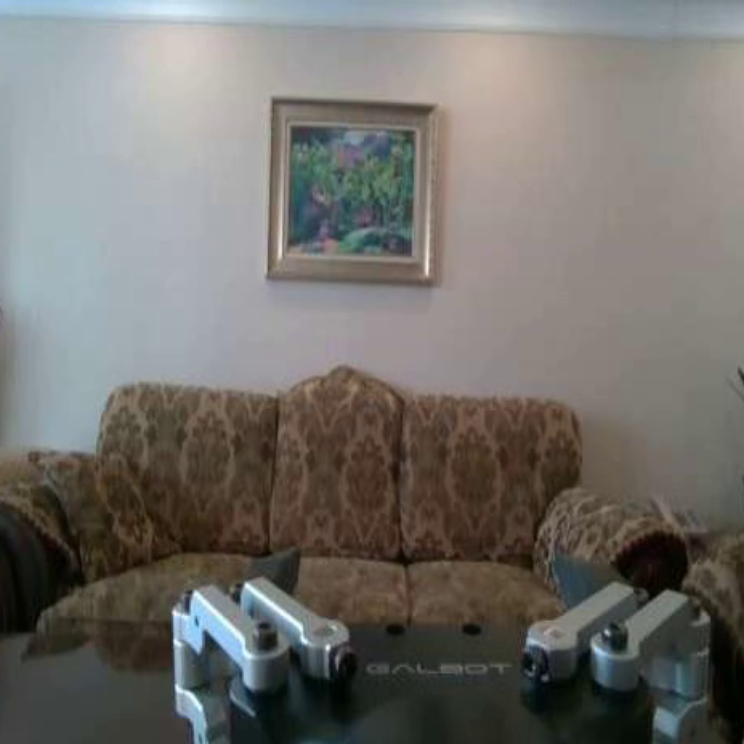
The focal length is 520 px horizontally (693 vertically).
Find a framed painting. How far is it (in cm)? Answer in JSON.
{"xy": [351, 185], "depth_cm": 249.1}
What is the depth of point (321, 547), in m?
2.068
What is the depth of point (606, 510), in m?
1.694
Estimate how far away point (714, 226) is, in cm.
249.0
